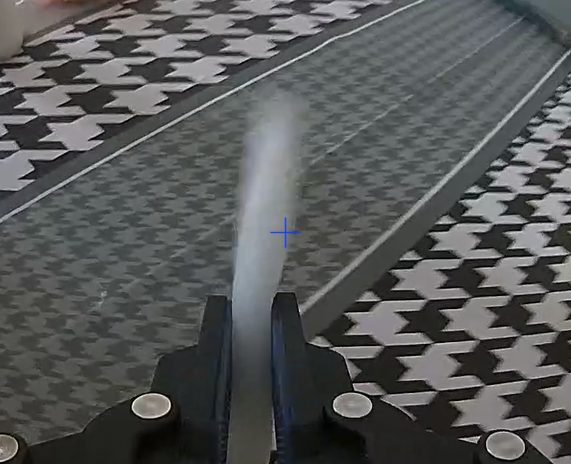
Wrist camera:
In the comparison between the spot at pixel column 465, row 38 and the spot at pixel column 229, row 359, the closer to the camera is the spot at pixel column 229, row 359.
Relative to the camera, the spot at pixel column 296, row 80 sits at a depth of 23.8 centimetres.
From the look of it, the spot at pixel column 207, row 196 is 18.8 centimetres from the camera.
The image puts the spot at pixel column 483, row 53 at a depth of 27.0 centimetres.
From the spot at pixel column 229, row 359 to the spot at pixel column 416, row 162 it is 14.0 centimetres.
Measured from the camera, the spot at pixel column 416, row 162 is 20.7 centimetres away.
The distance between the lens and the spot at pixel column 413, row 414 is 14.1 centimetres.
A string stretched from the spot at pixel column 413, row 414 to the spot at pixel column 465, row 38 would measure 23.4 centimetres.
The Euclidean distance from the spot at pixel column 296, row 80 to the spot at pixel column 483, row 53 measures 12.4 centimetres.
